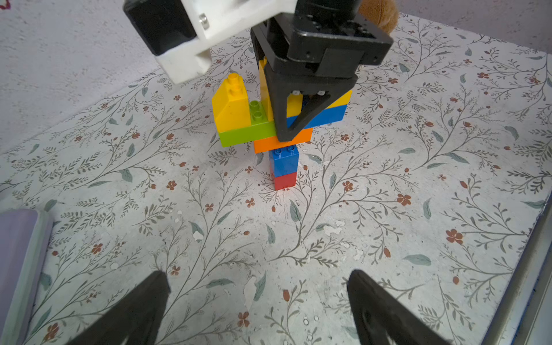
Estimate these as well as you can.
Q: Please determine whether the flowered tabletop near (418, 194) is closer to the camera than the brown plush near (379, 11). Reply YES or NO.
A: YES
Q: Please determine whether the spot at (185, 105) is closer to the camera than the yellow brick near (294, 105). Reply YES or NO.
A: NO
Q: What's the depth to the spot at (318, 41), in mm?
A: 101
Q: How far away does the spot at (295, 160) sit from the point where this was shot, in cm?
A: 23.0
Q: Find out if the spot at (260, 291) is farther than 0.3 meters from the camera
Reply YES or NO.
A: NO
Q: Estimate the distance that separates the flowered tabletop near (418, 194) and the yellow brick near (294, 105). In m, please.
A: 0.229
